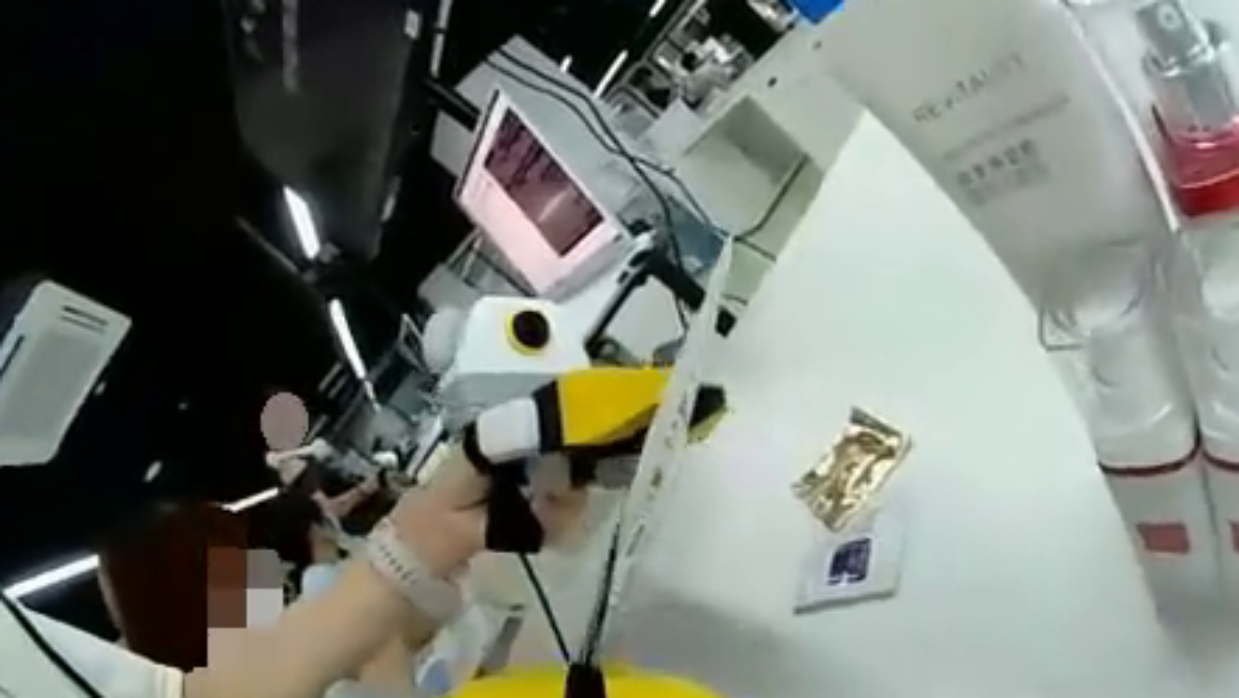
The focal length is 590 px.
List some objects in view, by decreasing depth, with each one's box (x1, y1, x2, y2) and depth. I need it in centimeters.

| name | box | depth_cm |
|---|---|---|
| computer monitor | [454, 90, 628, 297] | 73.7 |
| white bracelet | [356, 521, 463, 625] | 34.3 |
| gold foil packet | [793, 409, 914, 533] | 30.2 |
| white small packet | [793, 482, 908, 614] | 25.5 |

